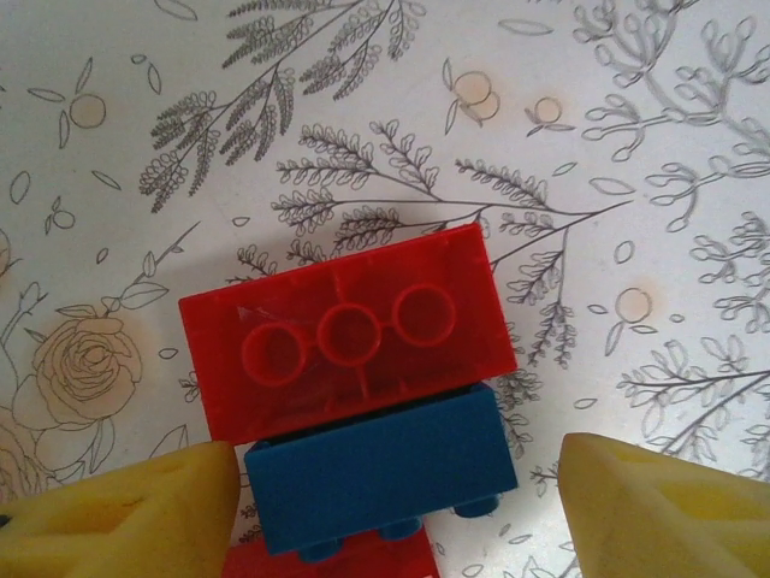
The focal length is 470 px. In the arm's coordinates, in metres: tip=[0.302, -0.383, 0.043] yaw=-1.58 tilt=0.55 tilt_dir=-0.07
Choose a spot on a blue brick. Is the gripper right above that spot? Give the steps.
Blue brick: pixel (375, 472)
Where the gripper would land: (398, 461)
Gap right in the picture ≈ -0.004 m
Gap up in the picture ≈ 0.000 m
Picture right, in the arm's axes = (cos(yaw), sin(yaw)) = (cos(-1.58), sin(-1.58)) = (-0.009, -1.000)
Picture up, in the arm's axes = (-sin(yaw), cos(yaw)) = (1.000, -0.009)
Move = gap right × picture right + gap up × picture up = -0.004 × (-0.009, -1.000) + 0.000 × (1.000, -0.009) = (0.000, 0.004) m
Goal = tip + move = (0.302, -0.383) + (0.000, 0.004) = (0.302, -0.379) m
Length of the move = √(0.000² + 0.004²) = 0.004 m
Lined up (within 0.02 m)? 0.004 < 0.02, so yes
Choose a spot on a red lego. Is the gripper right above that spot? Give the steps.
Red lego: pixel (359, 334)
Where the gripper would land: (398, 461)
Gap right in the picture ≈ -0.007 m
Gap up in the picture ≈ 0.026 m
Picture right, in the arm's axes = (cos(yaw), sin(yaw)) = (cos(-1.58), sin(-1.58)) = (-0.009, -1.000)
Picture up, in the arm's axes = (-sin(yaw), cos(yaw)) = (1.000, -0.009)
Move = gap right × picture right + gap up × picture up = -0.007 × (-0.009, -1.000) + 0.026 × (1.000, -0.009) = (0.026, 0.007) m
Goal = tip + move = (0.302, -0.383) + (0.026, 0.007) = (0.328, -0.376) m
Length of the move = √(0.026² + 0.007²) = 0.027 m
Lined up (within 0.02 m)? 0.027 ≥ 0.02, so no
